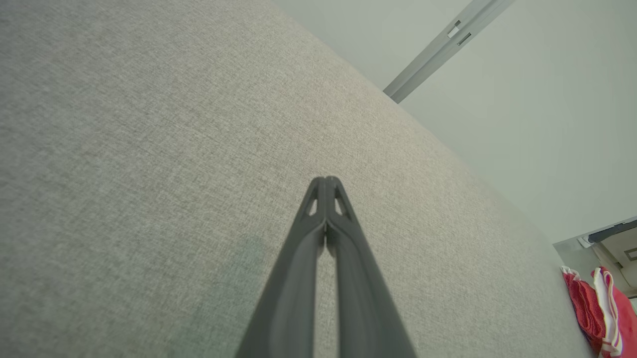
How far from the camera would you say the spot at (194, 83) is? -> The depth of the spot at (194, 83) is 167 millimetres.
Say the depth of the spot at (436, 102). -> The distance between the lens and the spot at (436, 102) is 707 millimetres.
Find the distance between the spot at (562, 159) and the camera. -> The image puts the spot at (562, 159) at a depth of 732 millimetres.
